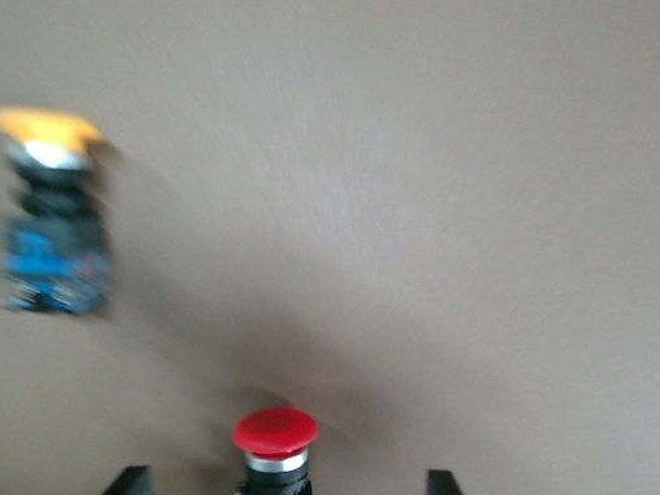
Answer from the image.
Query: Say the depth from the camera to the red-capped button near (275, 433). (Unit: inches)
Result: 8.8 in
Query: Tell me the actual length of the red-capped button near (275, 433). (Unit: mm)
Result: 38 mm
